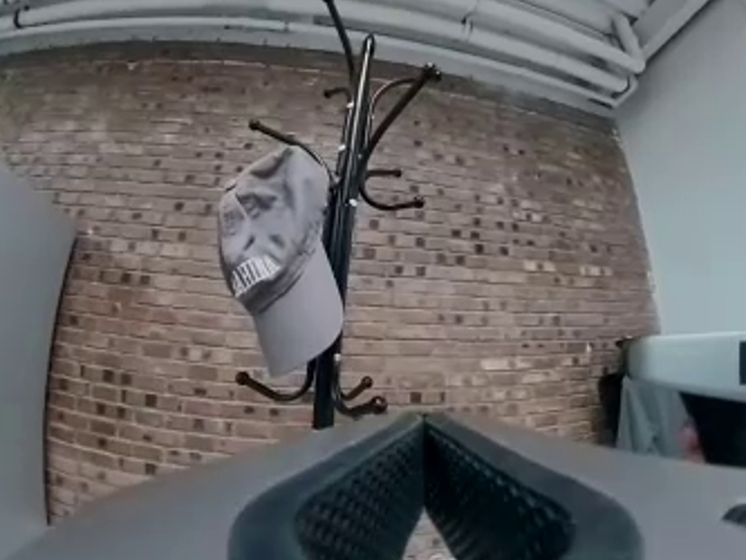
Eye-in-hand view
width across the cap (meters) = 0.12
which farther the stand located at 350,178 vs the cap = stand
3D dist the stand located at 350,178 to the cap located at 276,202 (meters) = 0.18
